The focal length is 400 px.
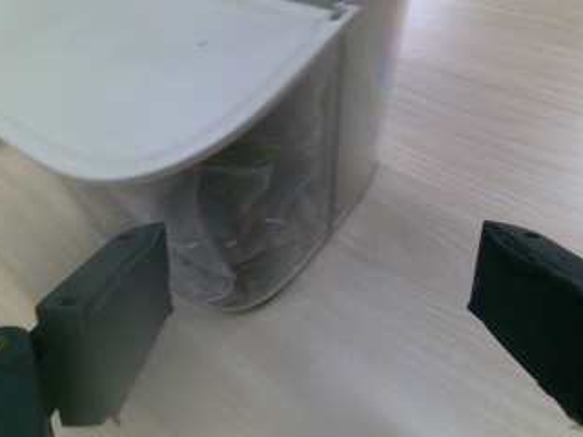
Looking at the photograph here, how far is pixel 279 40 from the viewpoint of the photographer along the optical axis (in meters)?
0.119

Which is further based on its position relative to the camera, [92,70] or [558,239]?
[558,239]

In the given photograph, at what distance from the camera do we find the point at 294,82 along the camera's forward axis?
4.36 inches

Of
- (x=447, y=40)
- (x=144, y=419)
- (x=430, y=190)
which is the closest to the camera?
(x=144, y=419)

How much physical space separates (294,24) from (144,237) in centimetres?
8.1

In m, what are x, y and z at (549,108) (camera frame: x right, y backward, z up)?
(0.177, -0.271, 0.076)

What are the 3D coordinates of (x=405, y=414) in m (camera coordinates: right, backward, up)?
(0.047, -0.163, -0.081)

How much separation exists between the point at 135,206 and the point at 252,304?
0.248ft

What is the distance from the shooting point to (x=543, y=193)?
0.227 metres

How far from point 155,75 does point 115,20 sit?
0.139 ft

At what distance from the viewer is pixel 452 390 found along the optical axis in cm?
16.7

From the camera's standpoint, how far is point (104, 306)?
2.65 inches

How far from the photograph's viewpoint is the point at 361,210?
22.8 cm

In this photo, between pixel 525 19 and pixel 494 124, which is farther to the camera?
pixel 525 19

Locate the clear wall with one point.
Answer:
(266, 226)

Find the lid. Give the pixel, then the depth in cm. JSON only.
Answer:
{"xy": [128, 82], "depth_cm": 12.2}

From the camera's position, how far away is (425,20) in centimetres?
35.5

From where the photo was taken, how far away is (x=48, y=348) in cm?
6.4

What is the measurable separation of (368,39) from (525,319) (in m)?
0.107
